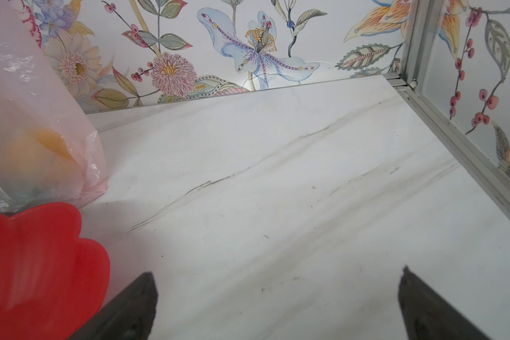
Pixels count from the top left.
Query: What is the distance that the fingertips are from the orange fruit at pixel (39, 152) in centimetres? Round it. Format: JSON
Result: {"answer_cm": 34}
